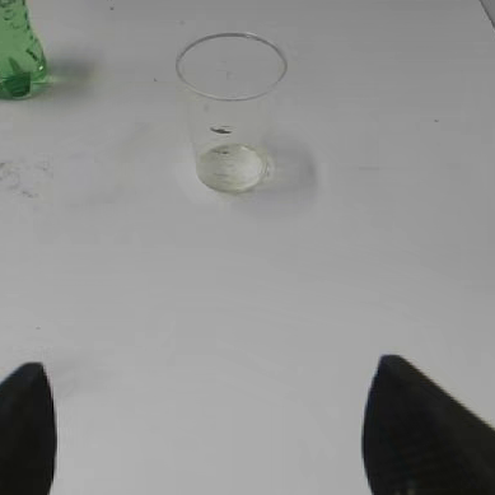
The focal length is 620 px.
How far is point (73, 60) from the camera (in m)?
0.566
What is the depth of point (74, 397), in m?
0.362
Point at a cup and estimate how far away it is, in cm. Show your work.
Location: (232, 132)
Edges: (232, 33), (232, 192)
Size in the image = 192 − 33 = 159 px
Actual size ≈ 10.9 cm
Distance from the camera = focal length × actual size ÷ size in the image = 620 × 10.9 ÷ 159 = 42.5 cm
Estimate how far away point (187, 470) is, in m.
0.336
